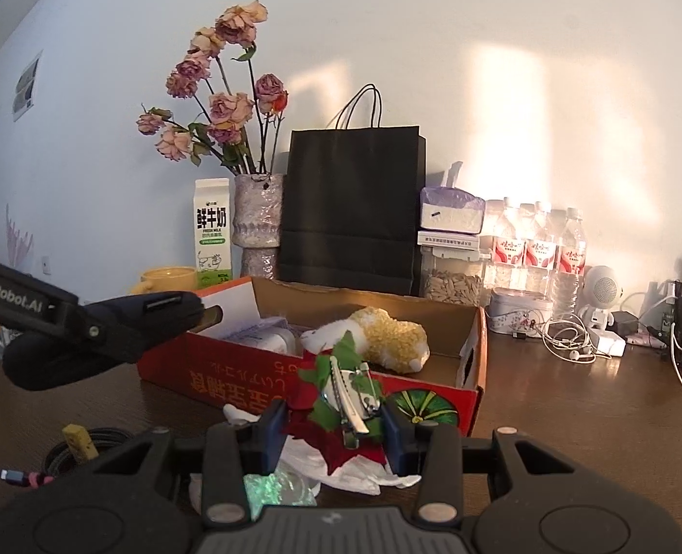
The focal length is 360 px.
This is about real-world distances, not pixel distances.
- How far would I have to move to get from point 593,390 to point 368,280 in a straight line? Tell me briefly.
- Roughly 16.1 inches.
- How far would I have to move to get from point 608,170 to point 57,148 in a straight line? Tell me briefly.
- Roughly 72.8 inches.
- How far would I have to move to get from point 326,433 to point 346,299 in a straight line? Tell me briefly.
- Roughly 14.0 inches.
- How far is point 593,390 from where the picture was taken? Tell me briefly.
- Approximately 13.7 inches.
